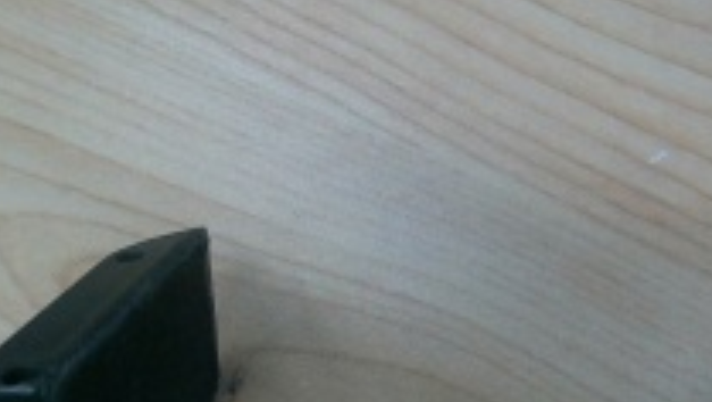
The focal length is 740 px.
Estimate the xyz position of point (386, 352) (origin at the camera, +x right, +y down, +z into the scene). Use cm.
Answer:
(0.5, 2.2, 10.5)

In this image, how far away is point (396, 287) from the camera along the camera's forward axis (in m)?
0.109

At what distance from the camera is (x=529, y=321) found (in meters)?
0.105

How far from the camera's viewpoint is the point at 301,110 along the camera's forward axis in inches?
5.02

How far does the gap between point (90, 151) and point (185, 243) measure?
47mm

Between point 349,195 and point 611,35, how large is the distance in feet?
0.184

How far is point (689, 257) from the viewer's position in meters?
0.107

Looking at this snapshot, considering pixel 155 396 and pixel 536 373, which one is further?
pixel 536 373

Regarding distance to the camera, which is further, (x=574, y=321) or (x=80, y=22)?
(x=80, y=22)

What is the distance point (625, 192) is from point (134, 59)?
8.7cm

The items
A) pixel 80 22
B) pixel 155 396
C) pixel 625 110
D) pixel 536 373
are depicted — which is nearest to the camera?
pixel 155 396

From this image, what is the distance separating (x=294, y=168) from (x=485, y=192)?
0.101 ft

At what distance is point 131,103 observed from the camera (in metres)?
0.132

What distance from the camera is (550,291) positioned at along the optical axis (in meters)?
0.106

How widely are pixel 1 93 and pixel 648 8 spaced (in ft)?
0.378

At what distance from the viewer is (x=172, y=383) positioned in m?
0.082

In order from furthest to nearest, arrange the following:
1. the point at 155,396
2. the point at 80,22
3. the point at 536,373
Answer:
the point at 80,22 > the point at 536,373 > the point at 155,396

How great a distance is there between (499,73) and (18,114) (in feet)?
0.269

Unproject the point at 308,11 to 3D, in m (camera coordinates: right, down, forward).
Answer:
(-0.008, -0.034, 0.139)

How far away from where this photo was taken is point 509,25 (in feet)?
0.436

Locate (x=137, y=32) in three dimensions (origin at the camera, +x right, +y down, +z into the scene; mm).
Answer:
(-39, -30, 140)

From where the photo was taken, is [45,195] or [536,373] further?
[45,195]

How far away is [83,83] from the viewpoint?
0.135 meters
